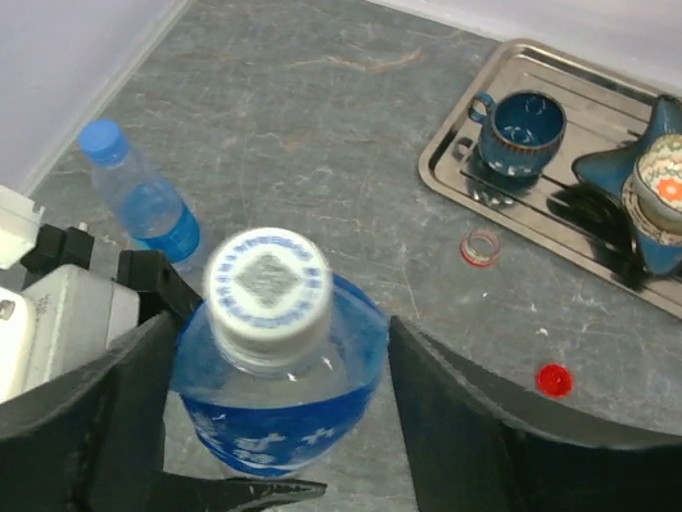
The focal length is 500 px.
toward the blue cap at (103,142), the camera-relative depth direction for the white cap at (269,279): farther
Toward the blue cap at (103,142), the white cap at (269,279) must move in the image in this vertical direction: up.
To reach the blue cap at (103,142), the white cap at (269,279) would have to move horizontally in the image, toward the left.
